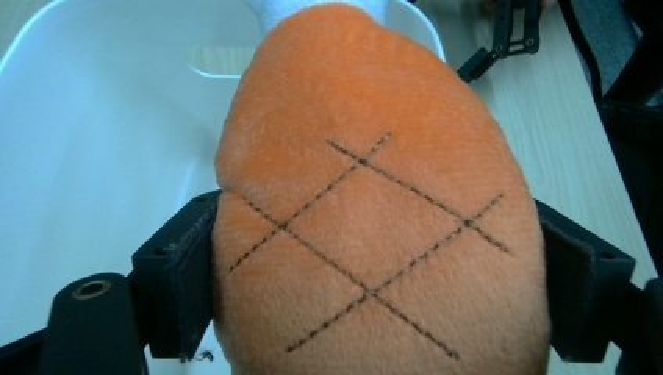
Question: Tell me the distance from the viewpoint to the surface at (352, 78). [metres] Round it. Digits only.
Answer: 0.07

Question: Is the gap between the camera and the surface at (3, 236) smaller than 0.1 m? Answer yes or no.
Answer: no

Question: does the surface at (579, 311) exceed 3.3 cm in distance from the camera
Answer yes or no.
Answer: yes

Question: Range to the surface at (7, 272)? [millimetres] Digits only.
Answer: 144

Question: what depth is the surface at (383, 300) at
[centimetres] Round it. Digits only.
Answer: 6

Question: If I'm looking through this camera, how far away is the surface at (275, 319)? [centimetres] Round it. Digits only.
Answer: 6

